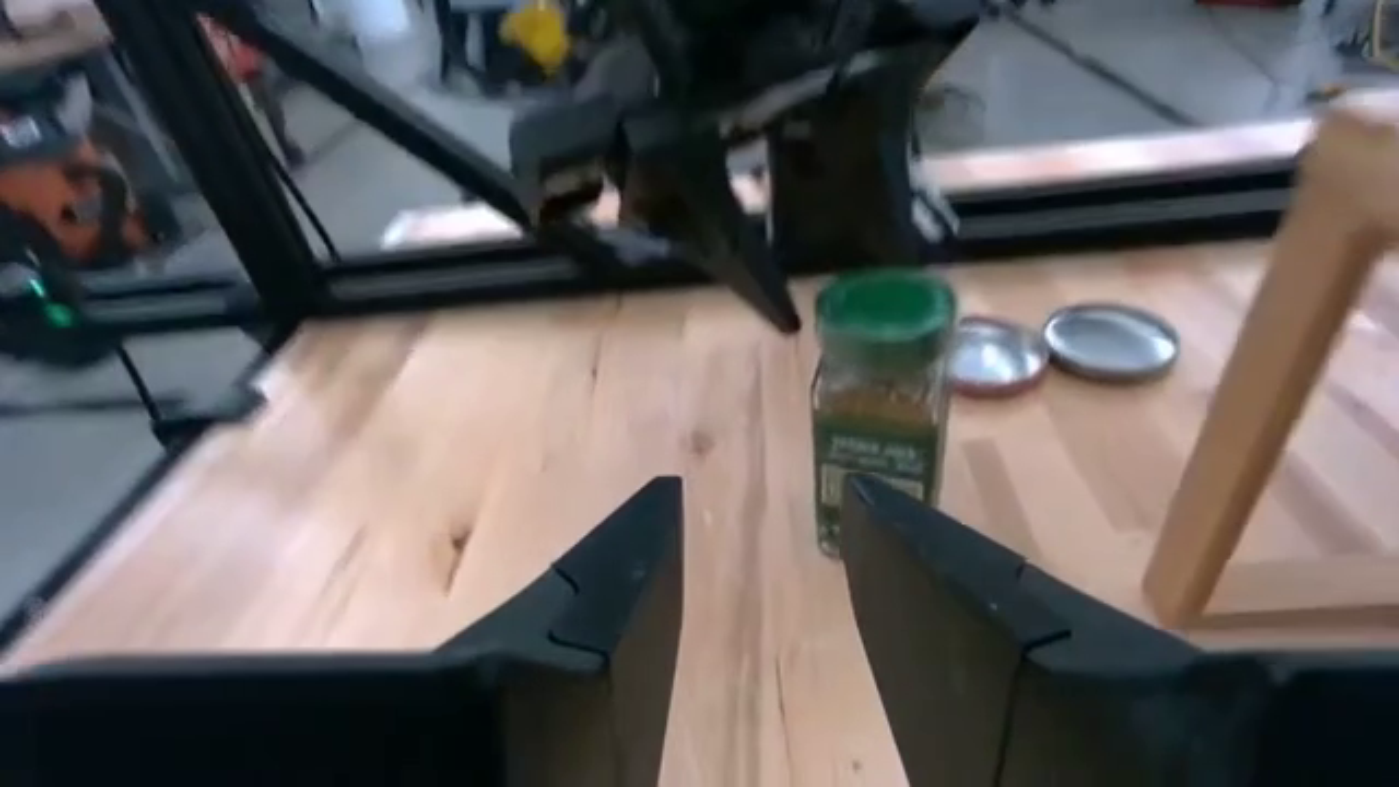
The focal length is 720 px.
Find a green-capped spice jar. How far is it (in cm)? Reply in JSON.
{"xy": [886, 309], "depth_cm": 22.3}
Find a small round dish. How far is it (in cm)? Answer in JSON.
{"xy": [1115, 346], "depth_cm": 35.2}
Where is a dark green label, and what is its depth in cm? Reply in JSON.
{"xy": [890, 455], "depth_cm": 23.0}
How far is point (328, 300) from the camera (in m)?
0.489
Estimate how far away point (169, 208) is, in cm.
277.3
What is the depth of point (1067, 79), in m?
2.852
